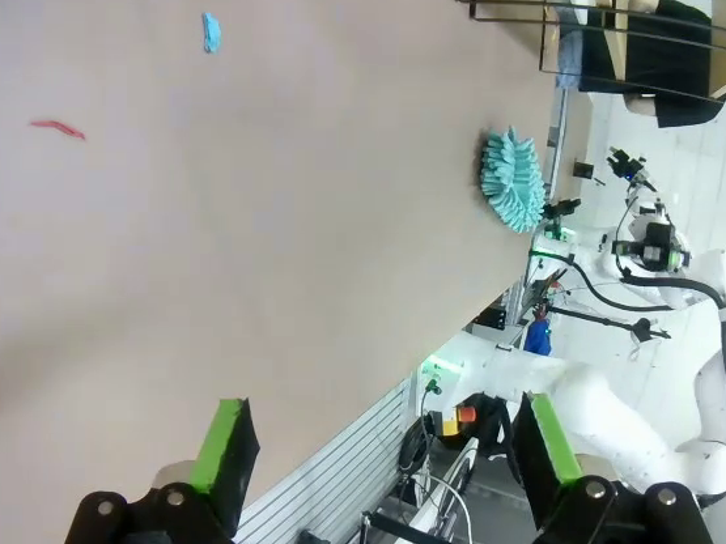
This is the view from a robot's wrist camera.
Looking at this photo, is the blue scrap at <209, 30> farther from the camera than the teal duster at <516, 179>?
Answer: no
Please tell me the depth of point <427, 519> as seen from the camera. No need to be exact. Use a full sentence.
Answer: Measured from the camera, point <427, 519> is 112cm away.
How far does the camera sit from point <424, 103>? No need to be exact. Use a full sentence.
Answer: Point <424, 103> has a depth from the camera of 42cm.
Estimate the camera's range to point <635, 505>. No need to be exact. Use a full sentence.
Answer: Along the camera's viewing axis, point <635, 505> is 9cm out.
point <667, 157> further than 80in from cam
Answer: yes
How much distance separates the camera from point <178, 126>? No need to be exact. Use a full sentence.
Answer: Along the camera's viewing axis, point <178, 126> is 21cm out.
